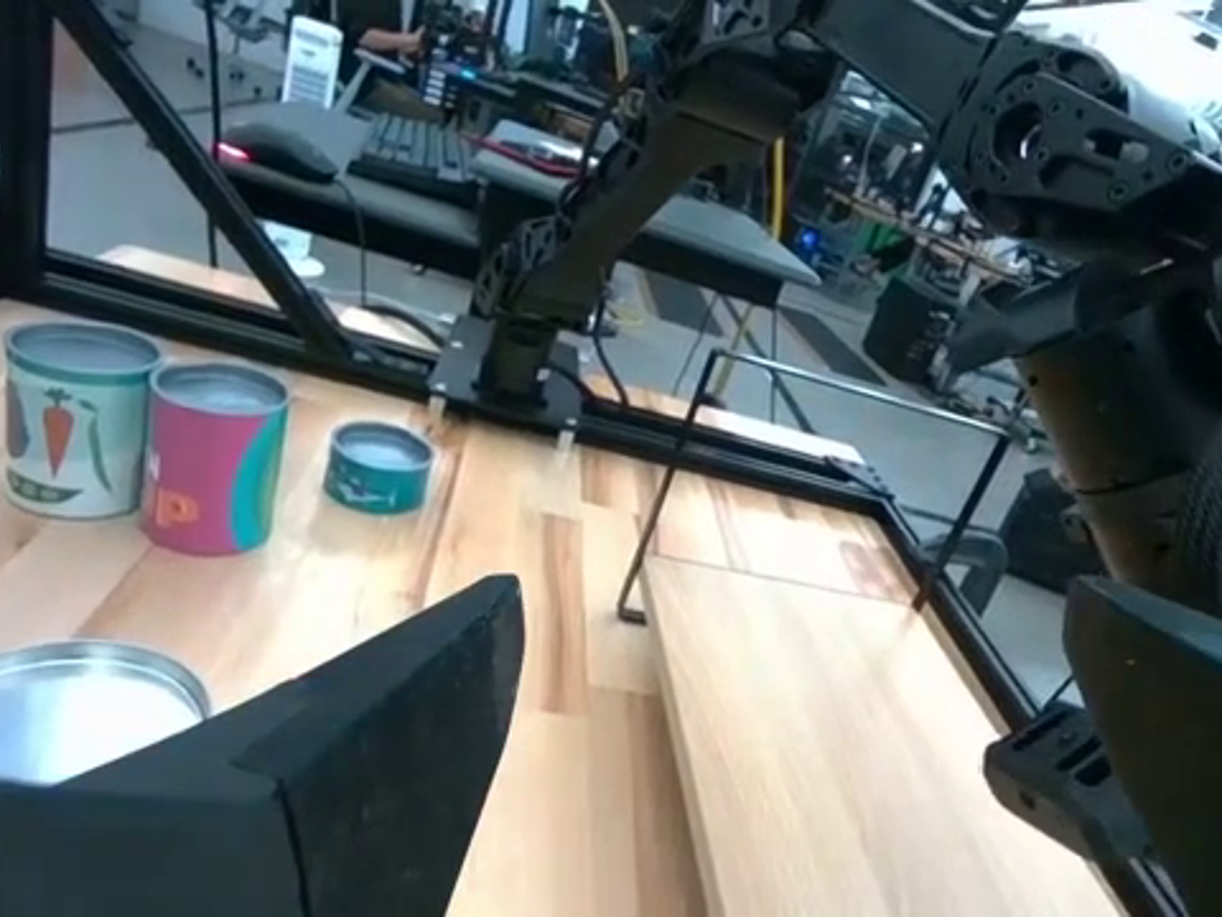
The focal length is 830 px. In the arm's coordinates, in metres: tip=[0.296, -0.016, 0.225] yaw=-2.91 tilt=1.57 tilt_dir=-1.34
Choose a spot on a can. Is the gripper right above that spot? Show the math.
Can: at (82, 368)
Spot straight below the gripper: below the picture
Offset right in the picture ≈ -0.289 m
Offset up in the picture ≈ 0.292 m
Picture right, in the arm's axes = (cos(yaw), sin(yaw)) = (cos(-2.91), sin(-2.91)) = (-0.973, -0.230)
Picture up, in the arm's axes = (-sin(yaw), cos(yaw)) = (0.230, -0.973)
Move = offset right · picture right + offset up · picture up = -0.289 · (-0.973, -0.230) + 0.292 · (0.230, -0.973) = (0.348, -0.218) m
New position = tip + move = (0.296, -0.016) + (0.348, -0.218) = (0.644, -0.234) m
Length of the move = √(0.348² + (-0.218)²) = 0.411 m
Lined up (within 0.02 m)? 0.411 ≥ 0.02, so no
